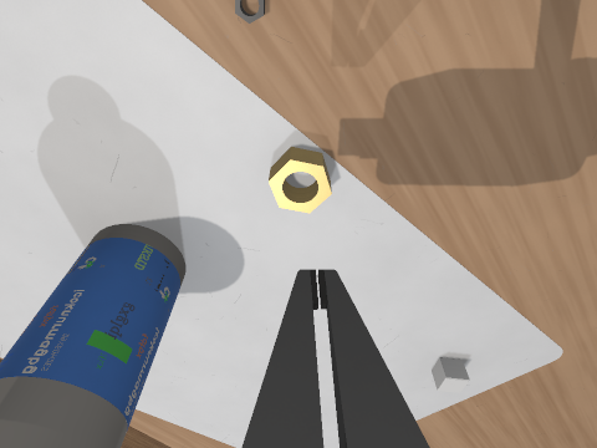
Camera distance of the spot at <122, 135>? Answer in a sentence.
The camera is separated from the spot at <122, 135> by 21.0 centimetres.
The bottle at <82, 350> is how far from the camera? Answer in a sentence.
The estimated depth of the bottle at <82, 350> from the camera is 17.4 centimetres.
The cube at <450, 375> vs the nut at <300, 194>: how much deeper into the scene is the first? Answer in a sentence.
The range offset of the cube at <450, 375> beyond the nut at <300, 194> is 9.4 centimetres.
Which of the spot at <157, 446> and the spot at <19, 57> is at the greater distance from the camera? Answer in a sentence.
Ranking the spot at <157, 446> and the spot at <19, 57> by depth, the farther comes out as the spot at <157, 446>.
How far back from the lens is the spot at <19, 234>? Answer in a sentence.
The depth at the spot at <19, 234> is 25.6 centimetres.
Out of the spot at <499, 388> and the spot at <129, 431>, which is closer in? Answer in a sentence.
Of the spot at <499, 388> and the spot at <129, 431>, the lower depth value goes to the spot at <499, 388>.
How far is the spot at <129, 431> away from the nut at <300, 194>? Answer in a sentence.
The spot at <129, 431> and the nut at <300, 194> sit about 239.5 centimetres from each other.
Would the spot at <273, 308> be more than 70 centimetres from the camera in this shot? (Y/N)
N
